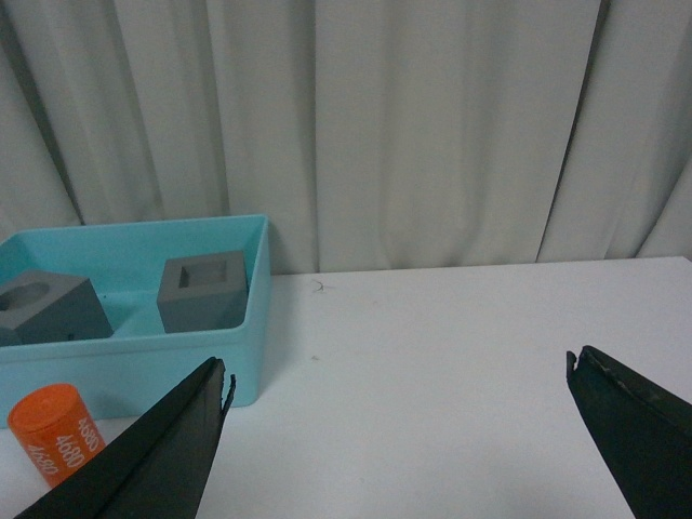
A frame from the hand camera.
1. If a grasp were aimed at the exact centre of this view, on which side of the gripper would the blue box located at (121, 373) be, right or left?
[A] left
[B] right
A
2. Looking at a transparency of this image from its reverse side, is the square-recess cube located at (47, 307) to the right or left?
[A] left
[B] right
B
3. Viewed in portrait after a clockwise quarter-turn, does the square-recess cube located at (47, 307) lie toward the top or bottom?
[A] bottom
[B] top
B
